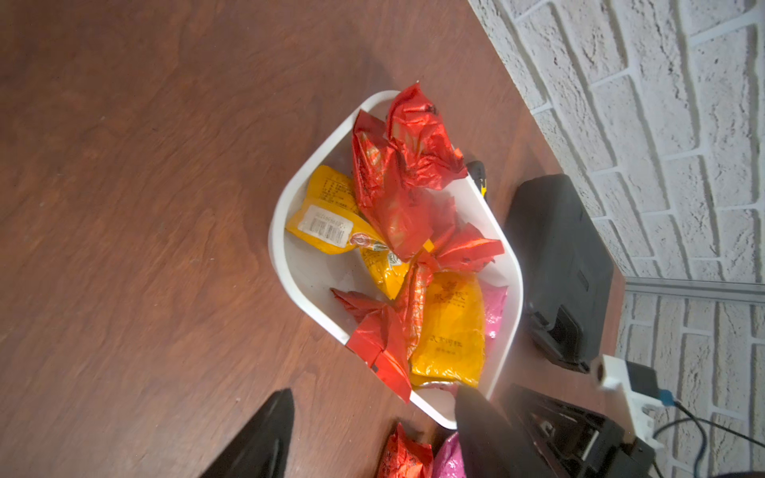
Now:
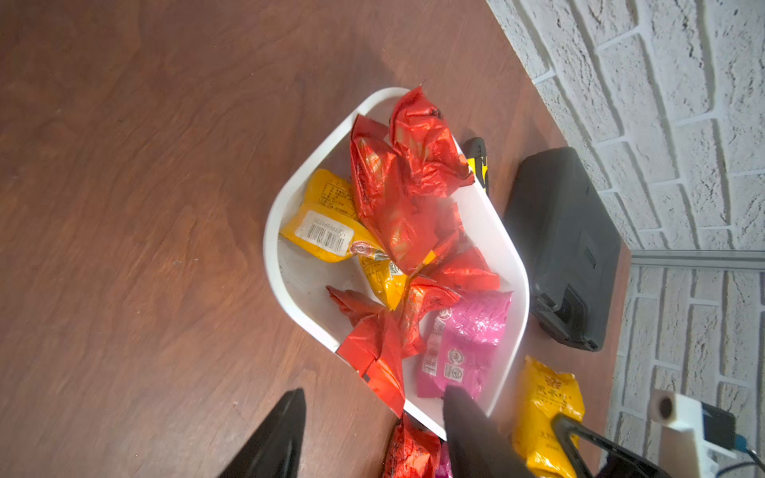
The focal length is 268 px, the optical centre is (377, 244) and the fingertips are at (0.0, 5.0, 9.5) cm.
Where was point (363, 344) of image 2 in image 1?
[369, 337]
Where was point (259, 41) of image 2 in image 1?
[283, 65]
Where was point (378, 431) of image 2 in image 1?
[372, 439]
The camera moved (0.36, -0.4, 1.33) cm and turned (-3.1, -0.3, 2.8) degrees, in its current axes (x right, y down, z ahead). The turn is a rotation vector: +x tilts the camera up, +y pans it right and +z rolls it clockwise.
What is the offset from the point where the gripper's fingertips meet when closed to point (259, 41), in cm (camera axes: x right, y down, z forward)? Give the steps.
Match in image 1: (283, 65)
Lens distortion: small
With the camera's turn undone = (283, 65) rotated by (3.1, 0.3, -2.8) degrees = (272, 49)
Shift in x = 272 − 259 = 13 px
Pixels from centre = 272 − 377 = -105 px
Depth = (focal length × move right − pixels from centre × move ahead) / shift = (268 × 0.36 − (-105) × 1.33) / 13 = (96.48 − (-139.65)) / 13 = 236.13 / 13 = 18.2 cm
Right of the camera ≈ -8.0 cm
Down from the camera ≈ -13.0 cm
Offset = (right, down, depth) − fingertips = (-8.0, -13.0, 18.2) − (0.0, 5.0, 9.5) = (-8.0, -18.0, 8.7) cm
Between the fingers? no
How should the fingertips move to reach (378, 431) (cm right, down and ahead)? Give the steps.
Match in image 1: (372, 439)
Lens distortion: small, but non-square pixels can throw off triangulation
Estimated depth ≈ 25.2 cm
Right of the camera ≈ 0.1 cm
Down from the camera ≈ 16.5 cm
Offset = (right, down, depth) − fingertips = (0.1, 16.5, 25.2) − (0.0, 5.0, 9.5) = (0.1, 11.5, 15.7) cm
Between the fingers? no
